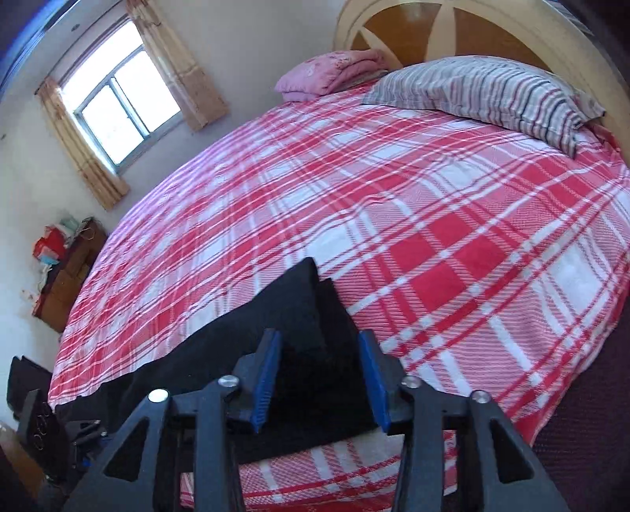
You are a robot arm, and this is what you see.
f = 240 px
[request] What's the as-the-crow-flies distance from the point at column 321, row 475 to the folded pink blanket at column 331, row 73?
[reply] approx. 117.5 centimeters
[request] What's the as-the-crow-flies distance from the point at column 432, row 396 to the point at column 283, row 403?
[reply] approx. 8.9 centimeters
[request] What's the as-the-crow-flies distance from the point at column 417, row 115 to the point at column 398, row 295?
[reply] approx. 47.6 centimeters
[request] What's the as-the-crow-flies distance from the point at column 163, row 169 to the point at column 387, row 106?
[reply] approx. 226.8 centimeters
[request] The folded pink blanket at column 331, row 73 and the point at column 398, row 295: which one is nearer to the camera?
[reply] the point at column 398, row 295
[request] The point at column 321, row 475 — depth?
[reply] approx. 9.5 centimeters
